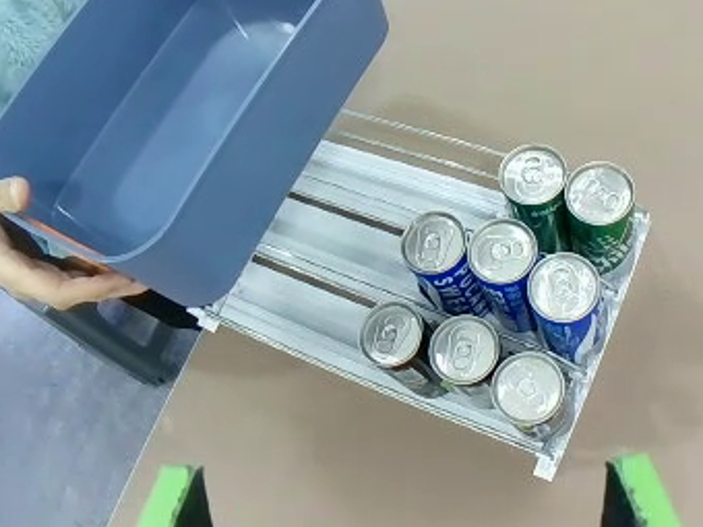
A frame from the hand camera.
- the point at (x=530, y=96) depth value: 73cm
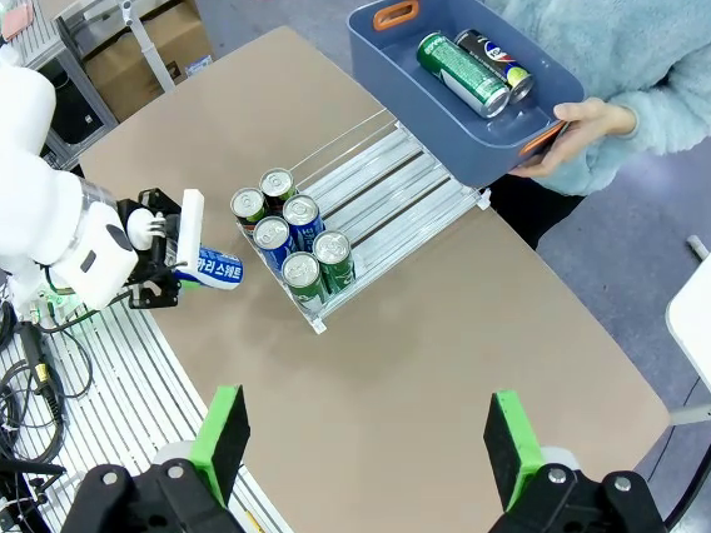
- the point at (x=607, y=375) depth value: 66cm
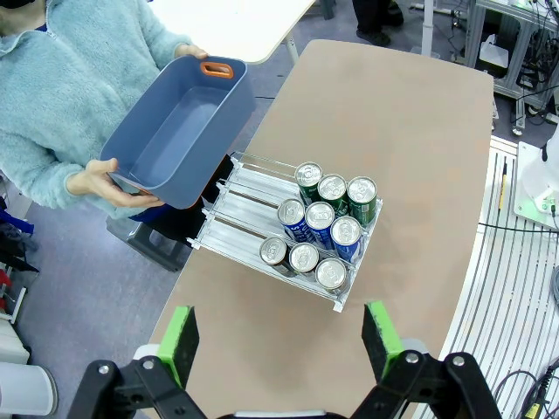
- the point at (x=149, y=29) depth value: 63cm
